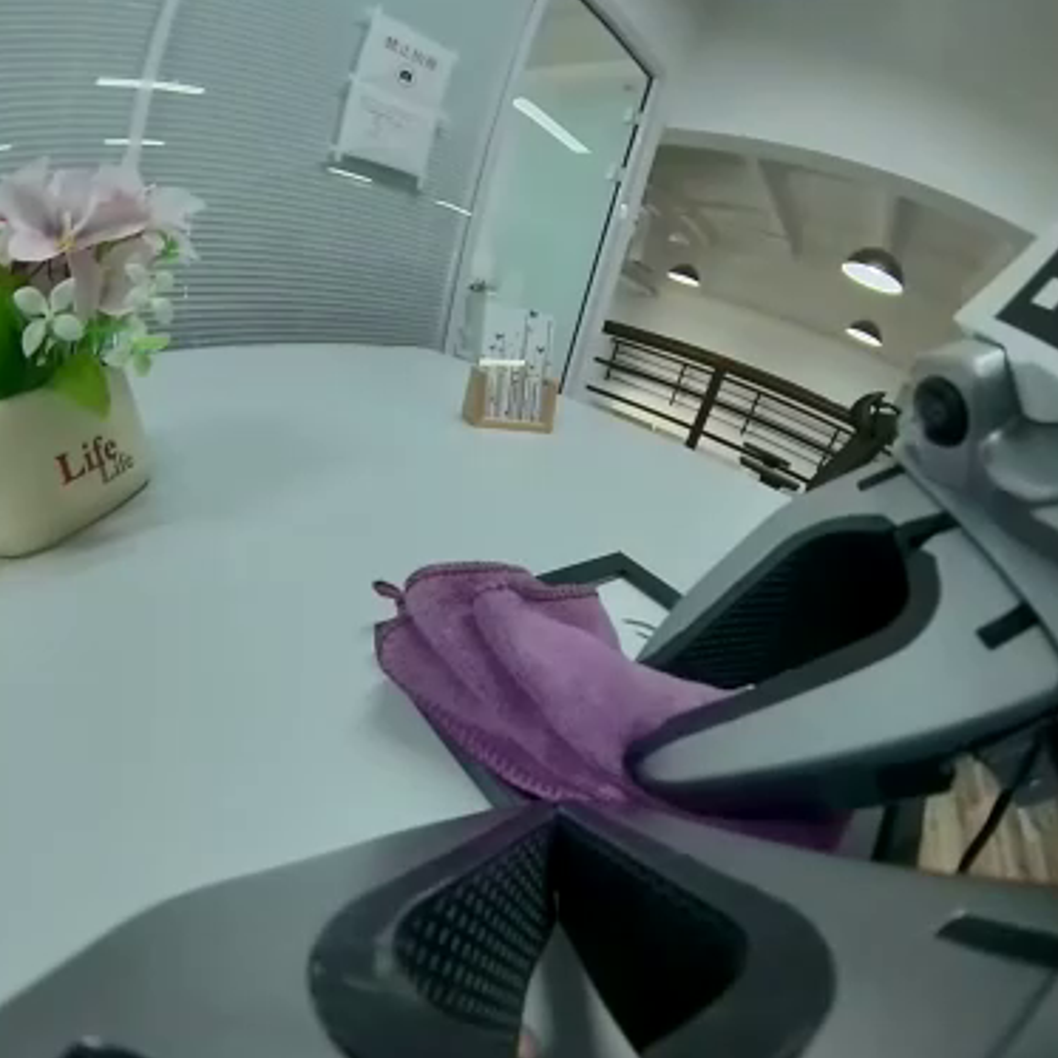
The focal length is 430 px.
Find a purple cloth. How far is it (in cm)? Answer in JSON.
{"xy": [511, 665], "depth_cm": 10.6}
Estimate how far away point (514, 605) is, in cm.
11.7
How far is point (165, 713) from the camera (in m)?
0.11
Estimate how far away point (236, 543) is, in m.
0.19
